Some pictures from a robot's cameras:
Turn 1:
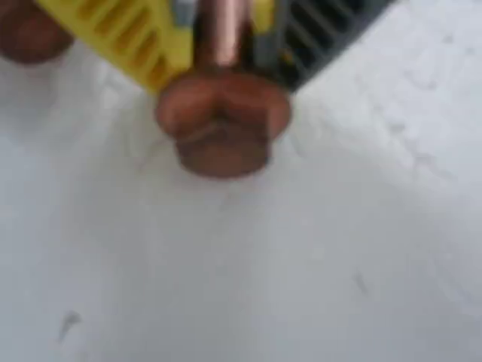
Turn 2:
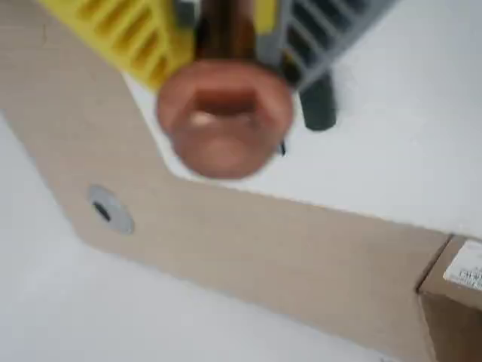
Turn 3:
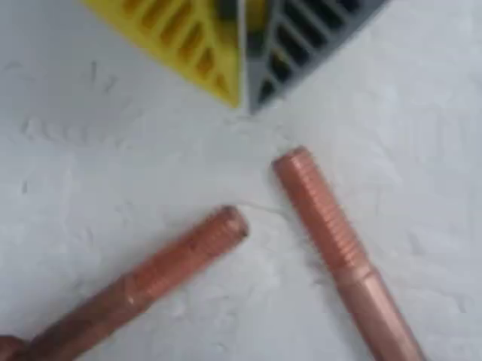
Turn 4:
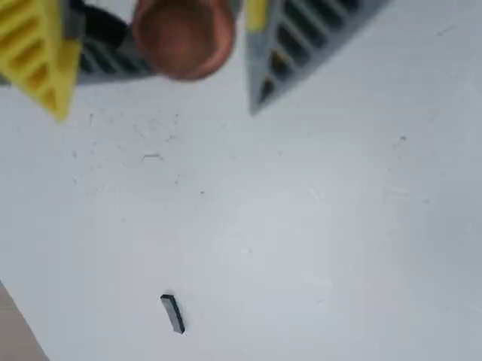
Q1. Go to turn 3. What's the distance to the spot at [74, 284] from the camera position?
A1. The spot at [74, 284] lies at roughly 0.142 m from the camera.

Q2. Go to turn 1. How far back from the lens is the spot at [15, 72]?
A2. The photo places the spot at [15, 72] at a depth of 0.122 m.

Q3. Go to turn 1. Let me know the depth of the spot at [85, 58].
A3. The distance from the camera to the spot at [85, 58] comes out to 0.119 m.

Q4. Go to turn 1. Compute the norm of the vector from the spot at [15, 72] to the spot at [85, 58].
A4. The 3D distance between the spot at [15, 72] and the spot at [85, 58] comes to 0.028 m.

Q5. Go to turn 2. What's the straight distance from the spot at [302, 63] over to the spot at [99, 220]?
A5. The vector from the spot at [302, 63] to the spot at [99, 220] has a length of 0.267 m.

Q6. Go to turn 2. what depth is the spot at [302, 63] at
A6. The range from the camera to the spot at [302, 63] is 0.078 m.

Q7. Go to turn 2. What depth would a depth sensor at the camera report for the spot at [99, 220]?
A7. The spot at [99, 220] appears at a camera distance of 0.299 m.

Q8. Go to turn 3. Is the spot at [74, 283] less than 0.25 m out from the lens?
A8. Yes

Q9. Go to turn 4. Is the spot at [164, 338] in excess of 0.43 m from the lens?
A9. No

